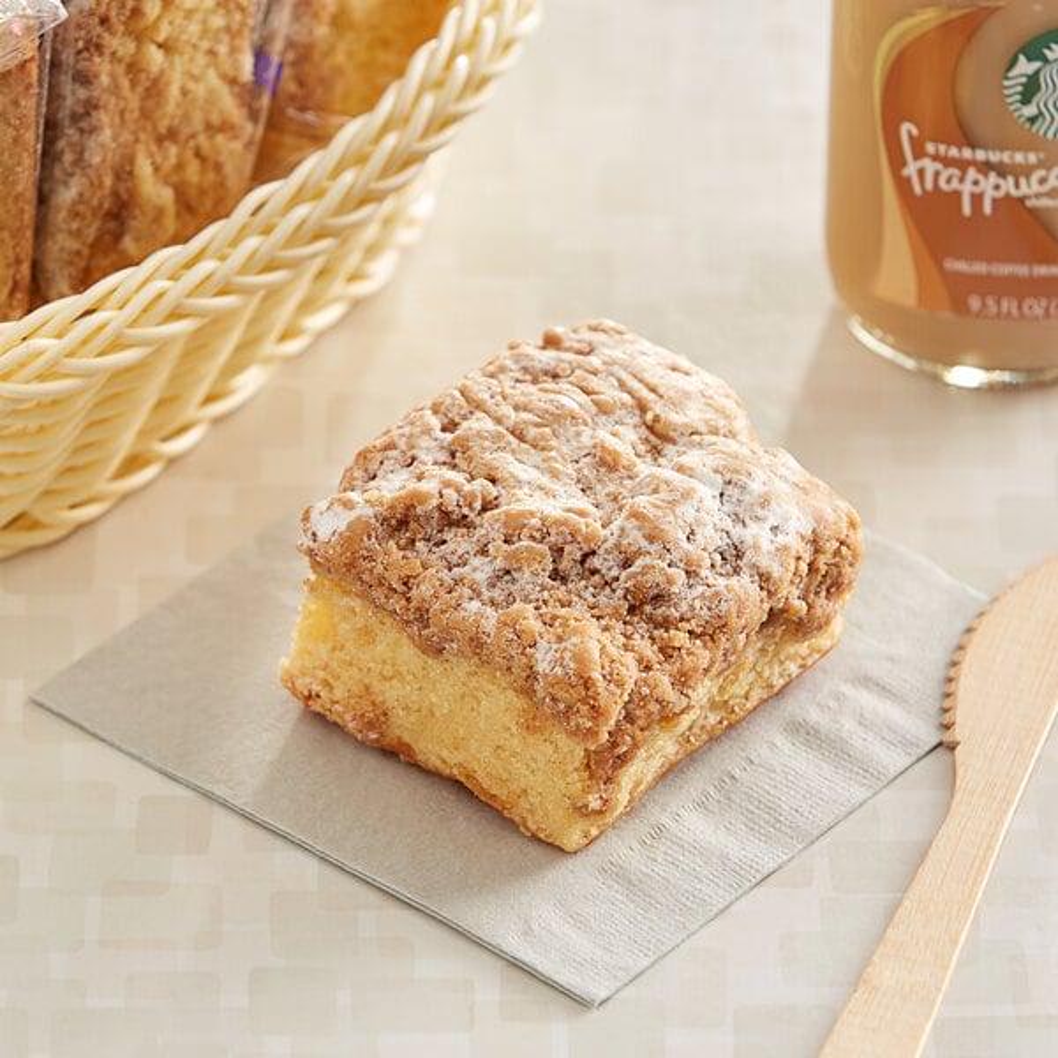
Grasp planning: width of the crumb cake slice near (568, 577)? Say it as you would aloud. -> Eight centimetres.
